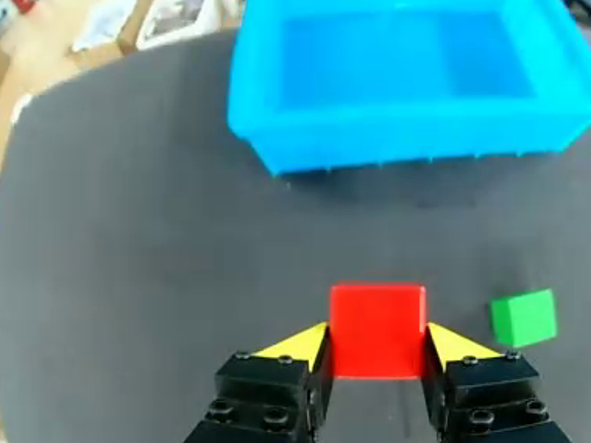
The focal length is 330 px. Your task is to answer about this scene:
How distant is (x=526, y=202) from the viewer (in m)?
0.185

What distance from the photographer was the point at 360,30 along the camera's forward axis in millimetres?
240

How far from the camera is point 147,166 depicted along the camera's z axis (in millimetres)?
250

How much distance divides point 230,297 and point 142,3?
1.493 m

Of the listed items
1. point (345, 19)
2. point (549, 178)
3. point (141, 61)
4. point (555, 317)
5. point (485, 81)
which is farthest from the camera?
point (141, 61)

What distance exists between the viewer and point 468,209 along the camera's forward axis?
19.2 cm

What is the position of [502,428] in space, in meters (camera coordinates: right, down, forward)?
(0.043, 0.049, 0.053)

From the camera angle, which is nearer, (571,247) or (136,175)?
(571,247)

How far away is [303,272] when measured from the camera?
206 mm

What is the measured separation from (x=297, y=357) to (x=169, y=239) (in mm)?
168

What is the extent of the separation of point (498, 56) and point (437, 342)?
249 mm

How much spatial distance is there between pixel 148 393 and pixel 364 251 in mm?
189

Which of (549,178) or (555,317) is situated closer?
(555,317)

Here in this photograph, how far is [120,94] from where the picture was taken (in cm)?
28.2

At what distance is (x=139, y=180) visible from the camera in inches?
9.77

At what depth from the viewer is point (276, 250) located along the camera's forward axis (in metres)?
0.212

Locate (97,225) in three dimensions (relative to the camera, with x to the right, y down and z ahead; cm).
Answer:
(-17.1, 0.6, 24.3)

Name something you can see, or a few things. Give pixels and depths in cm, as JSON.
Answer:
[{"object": "blue plastic box", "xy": [412, 125], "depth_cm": 16.1}, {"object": "red cube", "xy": [379, 322], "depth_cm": 10.4}]
